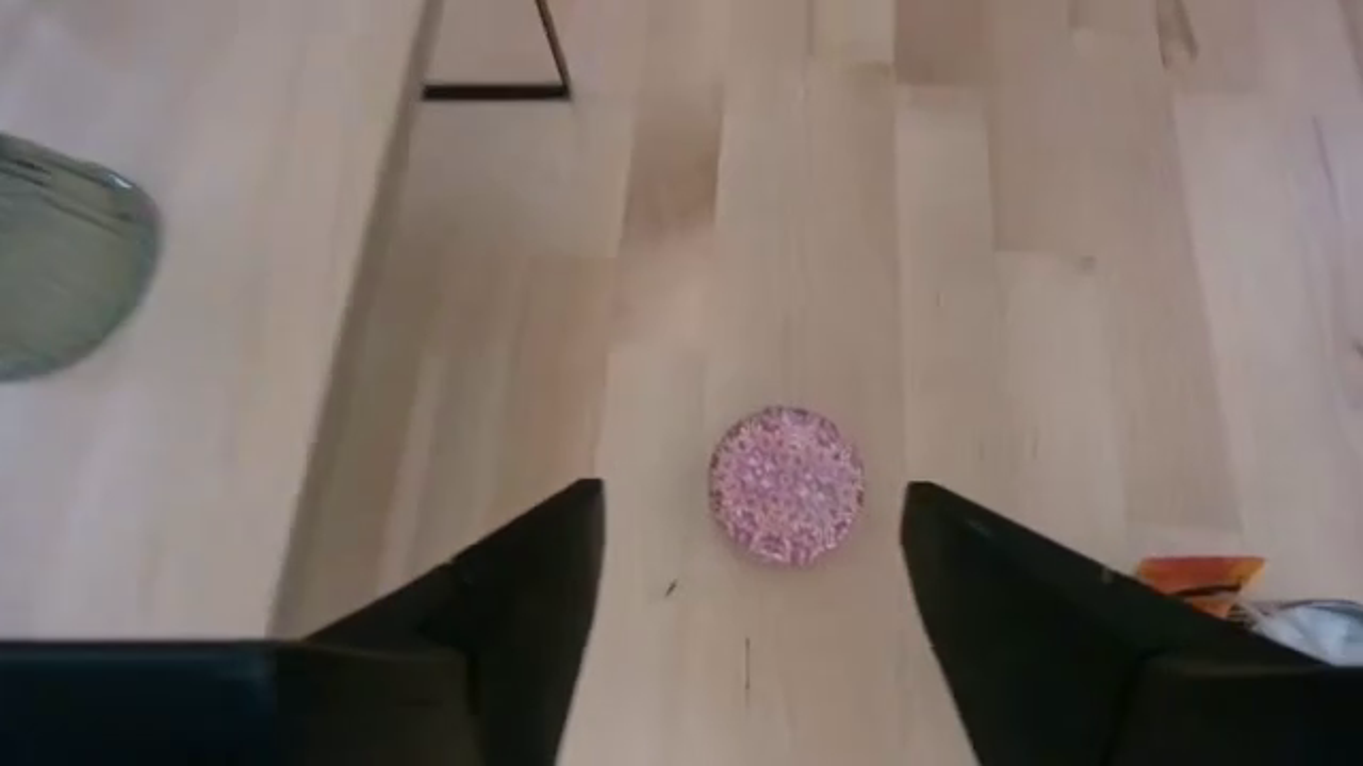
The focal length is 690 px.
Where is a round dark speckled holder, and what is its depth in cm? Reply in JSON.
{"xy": [77, 215], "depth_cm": 18.8}
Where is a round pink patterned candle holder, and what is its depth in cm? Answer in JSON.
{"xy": [789, 477], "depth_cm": 30.9}
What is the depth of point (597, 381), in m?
0.334
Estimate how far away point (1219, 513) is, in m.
0.295
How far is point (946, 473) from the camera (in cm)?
30.9
